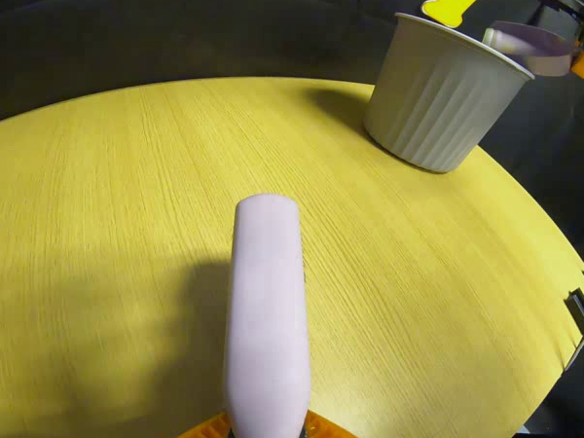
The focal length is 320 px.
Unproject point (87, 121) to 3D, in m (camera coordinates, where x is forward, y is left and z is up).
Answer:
(0.347, 0.273, 0.170)

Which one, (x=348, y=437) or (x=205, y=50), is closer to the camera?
(x=348, y=437)

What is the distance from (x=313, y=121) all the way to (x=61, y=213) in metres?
0.36

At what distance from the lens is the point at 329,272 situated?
0.26 metres

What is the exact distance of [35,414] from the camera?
0.376ft

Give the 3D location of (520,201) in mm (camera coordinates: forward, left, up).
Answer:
(481, -436, 61)

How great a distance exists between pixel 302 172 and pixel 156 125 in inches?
7.90

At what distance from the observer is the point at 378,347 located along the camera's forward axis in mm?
219

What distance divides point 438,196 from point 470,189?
0.327 feet

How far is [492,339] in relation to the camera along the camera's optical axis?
0.25 m

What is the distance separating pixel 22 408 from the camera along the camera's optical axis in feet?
0.37

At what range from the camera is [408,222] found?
334 millimetres

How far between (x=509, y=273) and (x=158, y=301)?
0.40 metres

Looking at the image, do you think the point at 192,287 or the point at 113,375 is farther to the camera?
the point at 192,287

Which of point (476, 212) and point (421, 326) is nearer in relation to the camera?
point (421, 326)

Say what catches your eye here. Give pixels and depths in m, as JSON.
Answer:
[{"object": "pale wooden table", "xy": [80, 237], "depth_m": 0.224}]

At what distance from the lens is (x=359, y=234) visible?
0.30m

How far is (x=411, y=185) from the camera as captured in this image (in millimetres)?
390
